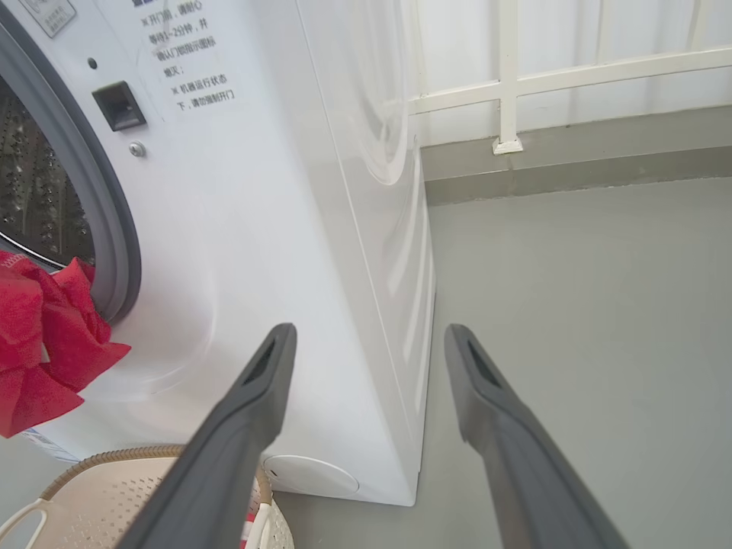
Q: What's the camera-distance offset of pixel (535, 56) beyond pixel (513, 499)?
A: 834 mm
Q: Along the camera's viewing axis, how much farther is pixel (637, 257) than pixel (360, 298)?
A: 428 mm
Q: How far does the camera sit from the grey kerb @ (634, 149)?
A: 857 mm
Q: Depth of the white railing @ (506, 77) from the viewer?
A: 889 mm
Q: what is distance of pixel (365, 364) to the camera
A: 265 mm
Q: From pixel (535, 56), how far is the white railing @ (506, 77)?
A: 91 mm
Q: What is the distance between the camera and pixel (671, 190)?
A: 818 mm
